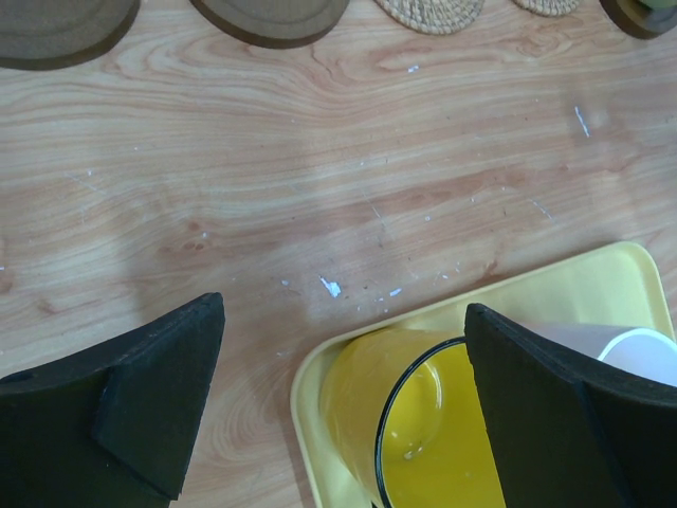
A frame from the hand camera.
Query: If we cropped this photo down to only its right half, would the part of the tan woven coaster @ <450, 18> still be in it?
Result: yes
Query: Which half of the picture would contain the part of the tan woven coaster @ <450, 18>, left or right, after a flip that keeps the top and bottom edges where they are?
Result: left
